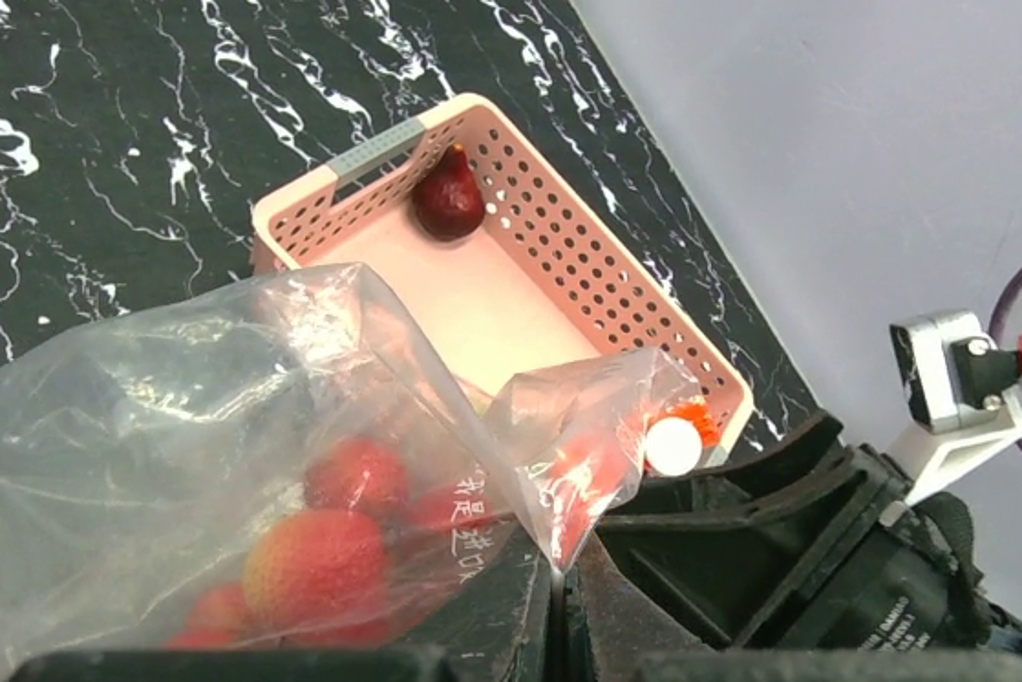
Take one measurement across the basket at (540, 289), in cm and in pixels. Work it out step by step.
Physical span: about 31.0 cm
Edges: (327, 162), (744, 381)
Span in pixels = sqrt((744 - 327)^2 + (381 - 162)^2) = 471 px
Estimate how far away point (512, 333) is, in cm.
52.8
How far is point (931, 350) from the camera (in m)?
0.241
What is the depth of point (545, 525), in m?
0.122
